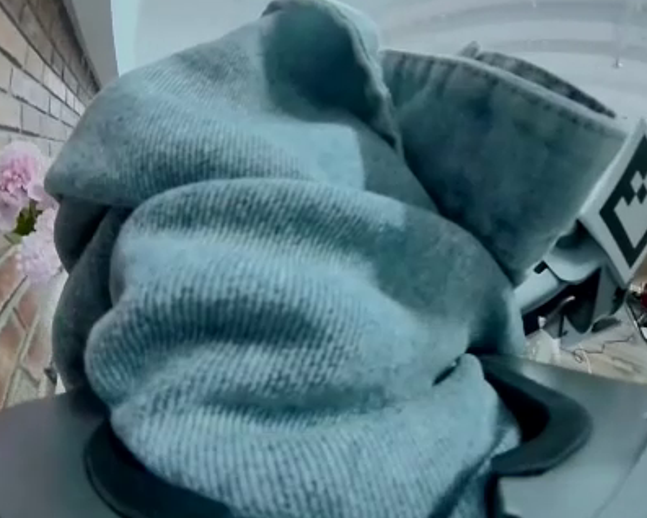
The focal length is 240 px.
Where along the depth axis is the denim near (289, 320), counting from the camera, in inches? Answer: Around 2.5 in
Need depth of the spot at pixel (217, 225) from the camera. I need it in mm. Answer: Around 67 mm
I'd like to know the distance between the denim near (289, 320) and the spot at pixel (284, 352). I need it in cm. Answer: Around 1.0 cm
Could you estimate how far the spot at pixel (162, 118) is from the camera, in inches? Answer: Around 2.6 in
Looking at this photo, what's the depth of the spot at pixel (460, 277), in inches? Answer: Around 3.6 in
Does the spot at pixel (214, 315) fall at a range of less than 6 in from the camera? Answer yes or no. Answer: Yes
